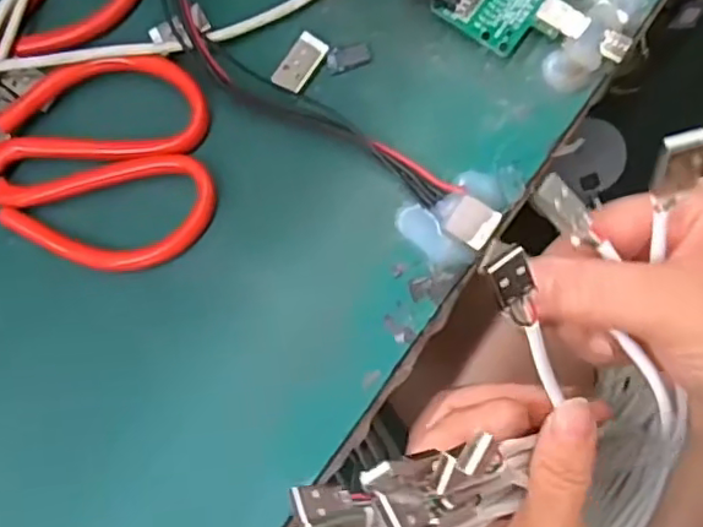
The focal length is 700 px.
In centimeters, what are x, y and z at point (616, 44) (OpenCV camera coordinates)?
(8.5, -6.8, 23.8)

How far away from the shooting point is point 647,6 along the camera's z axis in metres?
0.245

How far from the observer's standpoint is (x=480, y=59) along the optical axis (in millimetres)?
251

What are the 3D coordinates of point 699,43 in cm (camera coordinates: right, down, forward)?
(43.0, -26.2, 91.8)

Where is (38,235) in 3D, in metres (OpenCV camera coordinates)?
(-0.115, -0.008, 0.257)

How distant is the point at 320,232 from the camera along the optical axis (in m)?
0.249

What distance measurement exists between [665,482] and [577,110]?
216 millimetres

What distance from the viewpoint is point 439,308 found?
0.236 m

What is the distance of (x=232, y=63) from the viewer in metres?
0.258

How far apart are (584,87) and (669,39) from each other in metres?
0.802

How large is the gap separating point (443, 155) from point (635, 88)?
824 millimetres

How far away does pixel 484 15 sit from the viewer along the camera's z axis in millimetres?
248

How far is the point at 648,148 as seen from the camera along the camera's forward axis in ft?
3.205

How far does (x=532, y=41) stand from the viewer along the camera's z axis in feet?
0.814

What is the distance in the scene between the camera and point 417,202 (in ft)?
0.797
